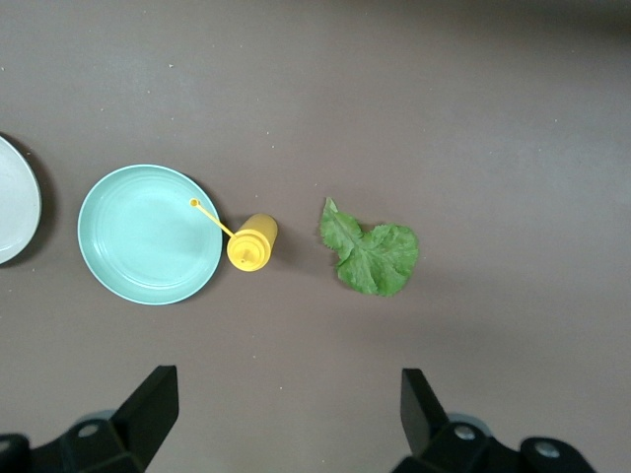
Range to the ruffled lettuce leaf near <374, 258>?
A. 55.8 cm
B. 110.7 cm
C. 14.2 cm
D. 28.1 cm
A
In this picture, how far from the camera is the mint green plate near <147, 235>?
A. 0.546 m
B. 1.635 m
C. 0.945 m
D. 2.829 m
A
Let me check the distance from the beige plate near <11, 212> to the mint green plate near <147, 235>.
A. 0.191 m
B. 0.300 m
A
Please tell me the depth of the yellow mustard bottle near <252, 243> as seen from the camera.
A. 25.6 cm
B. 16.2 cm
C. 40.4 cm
C
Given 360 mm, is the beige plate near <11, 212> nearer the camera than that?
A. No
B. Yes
A
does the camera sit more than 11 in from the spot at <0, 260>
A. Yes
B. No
A
